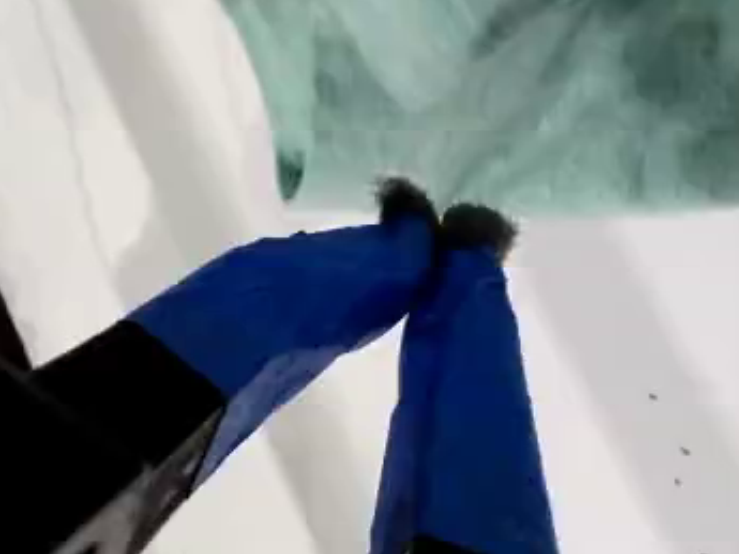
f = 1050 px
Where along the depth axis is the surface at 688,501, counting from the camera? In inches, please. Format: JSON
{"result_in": 10.5}

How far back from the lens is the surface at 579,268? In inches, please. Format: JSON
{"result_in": 10.9}

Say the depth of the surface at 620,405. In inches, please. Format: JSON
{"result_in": 10.9}

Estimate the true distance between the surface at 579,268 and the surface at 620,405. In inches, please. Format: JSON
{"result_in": 1.5}

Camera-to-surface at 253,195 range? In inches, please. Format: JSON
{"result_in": 15.3}

